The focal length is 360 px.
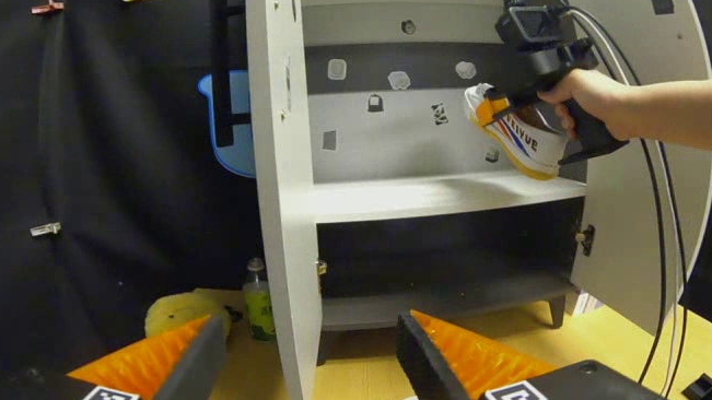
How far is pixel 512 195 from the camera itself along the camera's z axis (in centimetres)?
50.5

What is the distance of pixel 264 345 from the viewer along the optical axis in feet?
1.950

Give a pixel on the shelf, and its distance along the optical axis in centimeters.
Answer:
(418, 198), 54.8 centimeters

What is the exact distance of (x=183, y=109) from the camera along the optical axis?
761 mm

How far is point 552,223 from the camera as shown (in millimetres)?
606

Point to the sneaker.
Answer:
(526, 141)

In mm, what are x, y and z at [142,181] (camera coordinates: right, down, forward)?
(-549, -38, 785)

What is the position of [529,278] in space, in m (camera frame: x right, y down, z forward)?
(0.315, 0.168, 0.565)

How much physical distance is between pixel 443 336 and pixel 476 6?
825 millimetres

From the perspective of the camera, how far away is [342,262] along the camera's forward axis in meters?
0.699

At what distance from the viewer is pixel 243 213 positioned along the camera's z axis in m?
0.849

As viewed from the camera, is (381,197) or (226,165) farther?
(226,165)

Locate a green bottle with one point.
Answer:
(257, 301)

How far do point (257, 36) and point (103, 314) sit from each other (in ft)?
3.479

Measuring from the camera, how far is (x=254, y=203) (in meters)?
0.847

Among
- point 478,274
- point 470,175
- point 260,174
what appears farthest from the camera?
point 470,175

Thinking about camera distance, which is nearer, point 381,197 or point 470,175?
point 381,197

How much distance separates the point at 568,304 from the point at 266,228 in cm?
67.3

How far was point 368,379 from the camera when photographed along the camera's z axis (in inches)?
19.85

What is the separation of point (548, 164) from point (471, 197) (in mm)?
132
